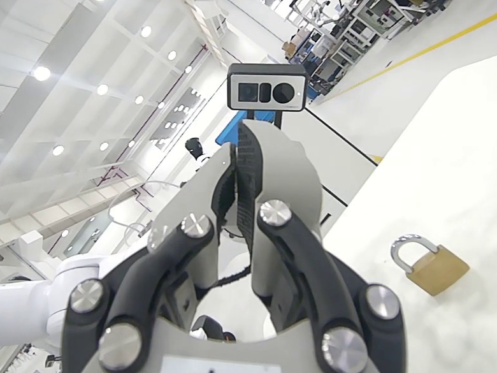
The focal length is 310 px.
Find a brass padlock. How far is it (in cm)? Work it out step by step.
Pixel: (439, 269)
Edge pixels: (412, 281), (438, 245)
Apparent size = √((438 − 412)² + (281 − 245)²) = 44 px
Physical size ≈ 4.1 cm
Distance = focal length × physical size ÷ apparent size = 310 × 4.1 ÷ 44 = 28.9 cm
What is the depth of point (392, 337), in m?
0.06
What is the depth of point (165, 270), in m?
0.07
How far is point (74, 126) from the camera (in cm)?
491.8
